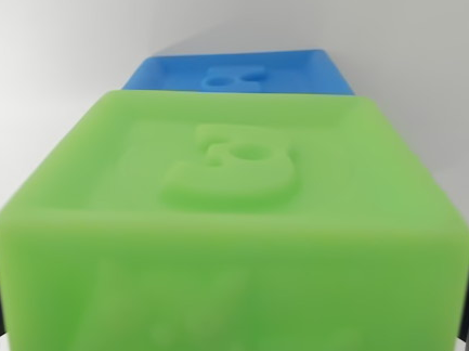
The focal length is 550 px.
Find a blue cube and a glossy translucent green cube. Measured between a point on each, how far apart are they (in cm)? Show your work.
Blue cube: pixel (273, 72), depth ≈ 14.5 cm
Glossy translucent green cube: pixel (198, 229), depth ≈ 6.6 cm
Difference in the image plane ≈ 2.8 cm
Depth difference = 14.5 - 6.6 = 7.9 cm
Straight-line distance = √(difference in the image plane² + depth difference²) = √(2.8² + 7.9²) = 8.4 cm
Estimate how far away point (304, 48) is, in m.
0.16
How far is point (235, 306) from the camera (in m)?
0.07
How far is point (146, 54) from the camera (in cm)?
16.0
